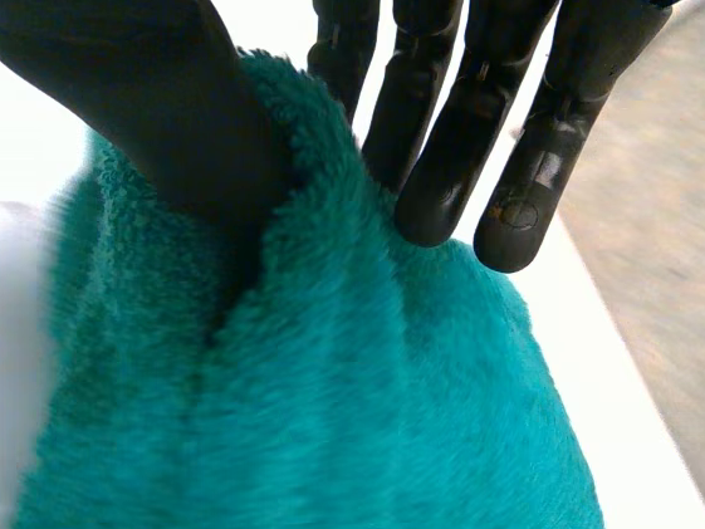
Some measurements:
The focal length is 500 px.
the point at 572,287 camera range	62 centimetres
direct distance the point at 656,483–the point at 630,388	12 centimetres
the point at 656,483 observed depth	47 centimetres
the point at 630,388 depth	57 centimetres
point-to-point distance the point at 690,290–the point at 696,347	7 centimetres
range the point at 690,86 to the point at 572,287	36 centimetres
depth of the point at 690,86	69 centimetres
